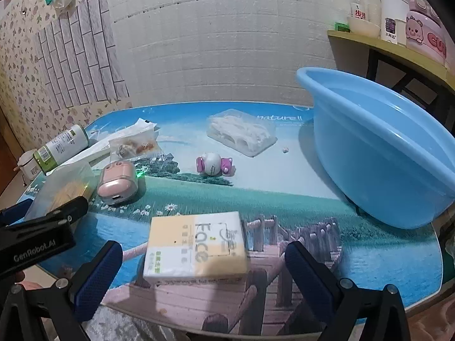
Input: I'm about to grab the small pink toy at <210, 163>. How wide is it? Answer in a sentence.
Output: The breadth of the small pink toy at <210, 163> is about 0.9 in.
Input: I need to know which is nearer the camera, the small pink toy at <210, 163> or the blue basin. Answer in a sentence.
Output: From the camera's viewpoint, the closer of the small pink toy at <210, 163> and the blue basin is the blue basin.
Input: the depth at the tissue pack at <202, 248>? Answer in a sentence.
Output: The camera sees the tissue pack at <202, 248> at a depth of 4.4 in.
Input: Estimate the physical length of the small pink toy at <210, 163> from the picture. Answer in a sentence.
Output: The maximum extent of the small pink toy at <210, 163> is roughly 1.3 in.
